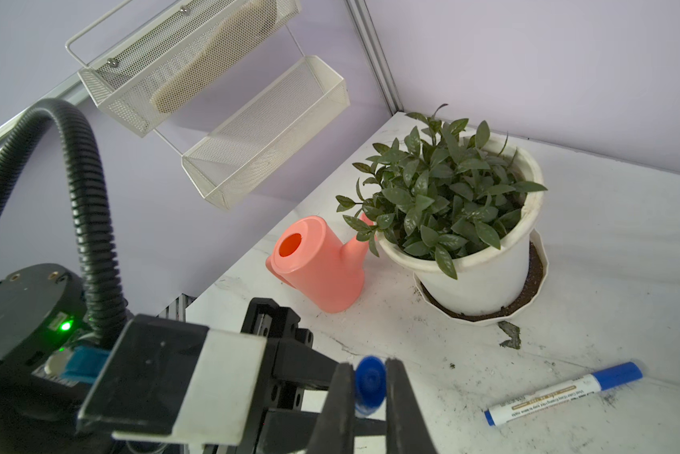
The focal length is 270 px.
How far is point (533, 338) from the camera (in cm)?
29.1
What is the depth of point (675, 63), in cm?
28.2
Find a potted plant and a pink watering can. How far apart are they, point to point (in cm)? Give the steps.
Potted plant: at (452, 208), depth ≈ 23.5 cm
Pink watering can: at (319, 265), depth ≈ 36.0 cm
Gap across the image ≈ 15.2 cm
Depth gap = 36.0 - 23.5 = 12.5 cm
Distance = √(gap across the image² + depth gap²) = √(15.2² + 12.5²) = 19.7 cm
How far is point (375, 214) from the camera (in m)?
0.270
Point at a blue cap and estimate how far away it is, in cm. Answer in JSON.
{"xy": [623, 373], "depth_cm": 23.7}
